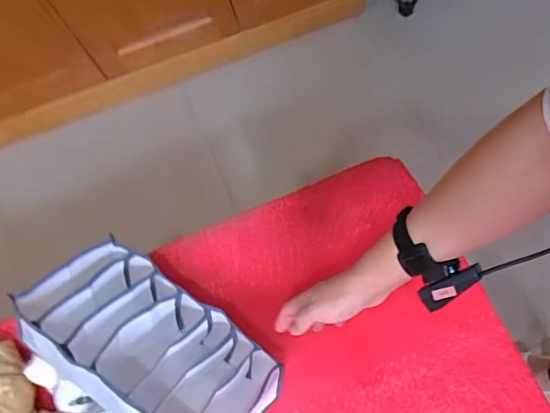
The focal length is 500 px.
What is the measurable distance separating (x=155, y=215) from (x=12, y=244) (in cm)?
43.0

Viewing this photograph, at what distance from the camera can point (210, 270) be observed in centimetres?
89.2

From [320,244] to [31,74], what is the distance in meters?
1.086

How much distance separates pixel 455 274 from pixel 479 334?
0.331 m

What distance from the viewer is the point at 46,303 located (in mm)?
778

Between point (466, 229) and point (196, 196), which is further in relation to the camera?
point (196, 196)

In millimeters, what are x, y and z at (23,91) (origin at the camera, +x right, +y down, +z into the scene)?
(-663, -296, 1642)

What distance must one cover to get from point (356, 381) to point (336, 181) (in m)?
0.365

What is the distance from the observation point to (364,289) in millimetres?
533

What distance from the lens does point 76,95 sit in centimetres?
168.6

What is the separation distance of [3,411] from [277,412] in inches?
15.56

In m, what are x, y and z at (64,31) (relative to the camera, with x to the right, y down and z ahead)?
(-0.508, -0.425, 1.518)

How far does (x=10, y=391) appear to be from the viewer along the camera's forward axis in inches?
32.20

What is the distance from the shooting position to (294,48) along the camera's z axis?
5.824 ft

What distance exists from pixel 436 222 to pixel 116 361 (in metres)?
0.559

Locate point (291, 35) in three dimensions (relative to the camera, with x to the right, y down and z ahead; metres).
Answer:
(0.081, -0.543, 1.770)

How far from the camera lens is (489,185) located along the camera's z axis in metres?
0.424

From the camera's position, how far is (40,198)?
174.1cm

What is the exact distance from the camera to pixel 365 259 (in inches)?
20.95
